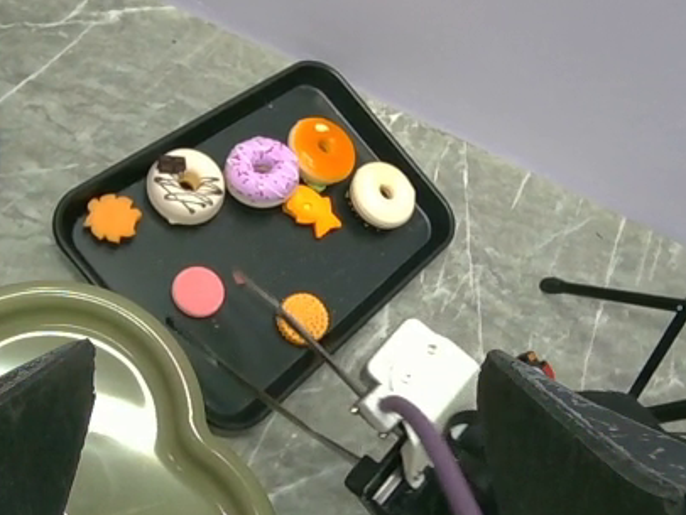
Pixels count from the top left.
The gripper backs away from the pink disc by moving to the right.
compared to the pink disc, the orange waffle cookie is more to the right in this shot.
